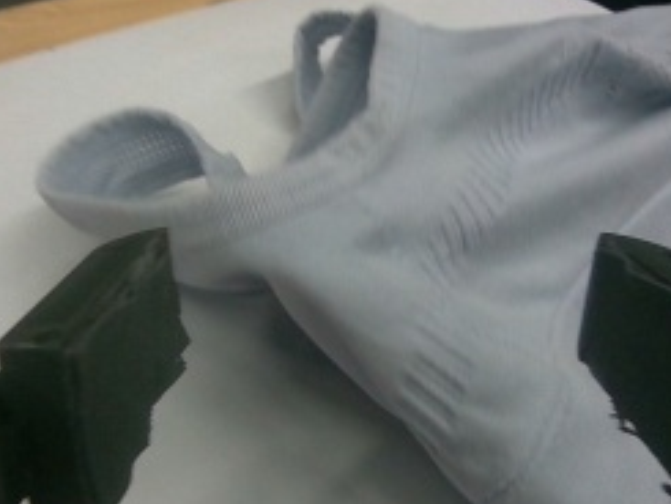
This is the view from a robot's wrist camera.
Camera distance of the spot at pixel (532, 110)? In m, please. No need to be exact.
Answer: 0.22 meters
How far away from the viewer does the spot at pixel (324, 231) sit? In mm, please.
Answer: 177 millimeters
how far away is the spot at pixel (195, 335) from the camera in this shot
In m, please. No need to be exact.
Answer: 0.24 meters
